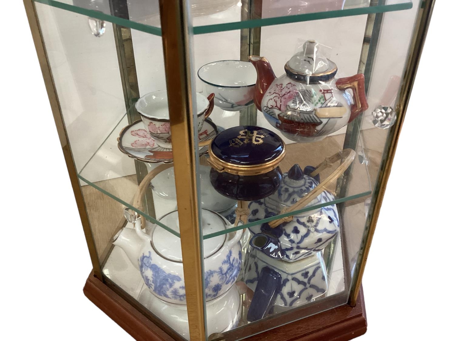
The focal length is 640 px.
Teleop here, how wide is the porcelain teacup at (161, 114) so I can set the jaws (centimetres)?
Approximately 5.2 cm.

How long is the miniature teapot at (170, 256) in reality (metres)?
Approximately 0.098 m.

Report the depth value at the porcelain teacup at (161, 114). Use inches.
Approximately 18.2 in.

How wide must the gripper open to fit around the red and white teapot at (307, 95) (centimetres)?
Approximately 8.0 cm.

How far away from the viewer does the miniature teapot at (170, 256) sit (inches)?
Approximately 18.8 in.

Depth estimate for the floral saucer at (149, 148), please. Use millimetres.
Approximately 472 mm.

